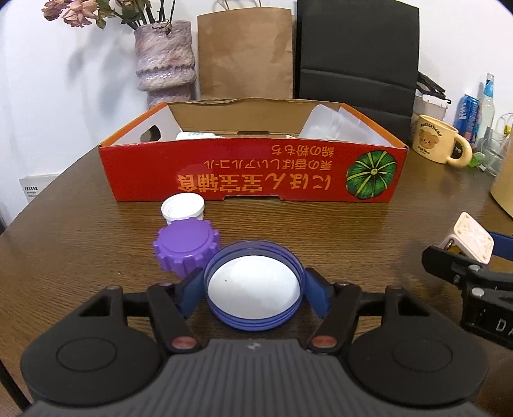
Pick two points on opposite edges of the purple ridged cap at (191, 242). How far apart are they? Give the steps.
Real size ≈ 5.2 cm
Opposite edges: (157, 260), (216, 230)
Apparent size = √((216 − 157)² + (260 − 230)²) = 66 px
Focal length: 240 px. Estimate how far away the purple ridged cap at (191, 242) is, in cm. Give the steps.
Distance from the camera = focal length × real size ÷ apparent size = 240 × 5.2 ÷ 66 = 18.9 cm
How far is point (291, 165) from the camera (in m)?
0.22
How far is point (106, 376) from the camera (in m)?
0.04
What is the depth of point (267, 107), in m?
0.40
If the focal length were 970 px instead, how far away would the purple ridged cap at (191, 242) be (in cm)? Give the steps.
Distance from the camera = focal length × real size ÷ apparent size = 970 × 5.2 ÷ 66 = 76.4 cm
